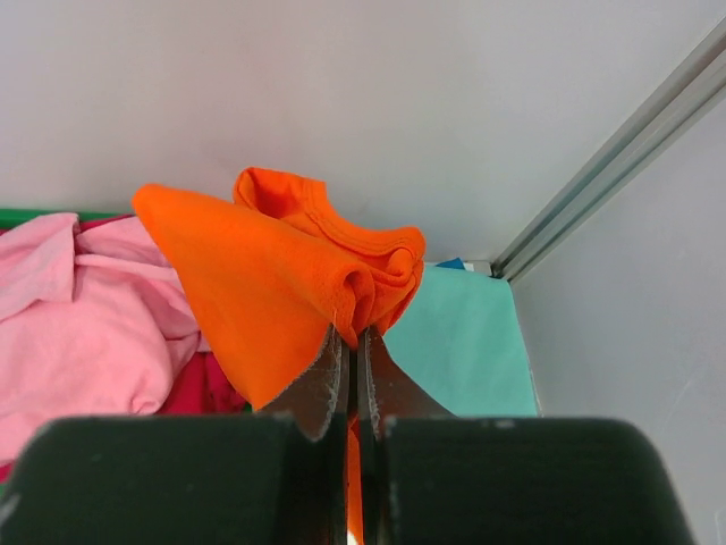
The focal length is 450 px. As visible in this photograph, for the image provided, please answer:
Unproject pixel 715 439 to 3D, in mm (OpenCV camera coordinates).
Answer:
(271, 127, 336)

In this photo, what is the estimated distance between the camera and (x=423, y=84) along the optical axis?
339mm

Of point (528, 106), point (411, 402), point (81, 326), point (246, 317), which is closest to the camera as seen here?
point (411, 402)

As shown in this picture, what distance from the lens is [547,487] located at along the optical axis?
0.101 feet

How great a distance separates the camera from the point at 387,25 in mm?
296

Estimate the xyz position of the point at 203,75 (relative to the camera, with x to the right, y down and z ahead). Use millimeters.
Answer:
(-113, -142, 316)

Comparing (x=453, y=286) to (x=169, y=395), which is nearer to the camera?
(x=169, y=395)

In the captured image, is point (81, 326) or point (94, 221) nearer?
point (81, 326)

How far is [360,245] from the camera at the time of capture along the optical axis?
0.503 feet

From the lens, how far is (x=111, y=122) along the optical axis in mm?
343

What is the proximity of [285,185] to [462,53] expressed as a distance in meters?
0.210

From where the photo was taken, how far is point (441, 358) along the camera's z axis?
1.427 ft

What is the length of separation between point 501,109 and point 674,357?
9.97 inches

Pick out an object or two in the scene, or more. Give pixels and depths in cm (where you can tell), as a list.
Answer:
- orange shirt [272, 284]
- teal shirt [465, 352]: 44.7 cm
- metal frame post [613, 159]: 41.0 cm

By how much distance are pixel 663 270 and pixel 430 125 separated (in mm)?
238

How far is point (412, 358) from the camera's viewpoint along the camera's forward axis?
0.427m

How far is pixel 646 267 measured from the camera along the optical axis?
39.7 cm

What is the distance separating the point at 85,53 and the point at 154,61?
0.043 meters
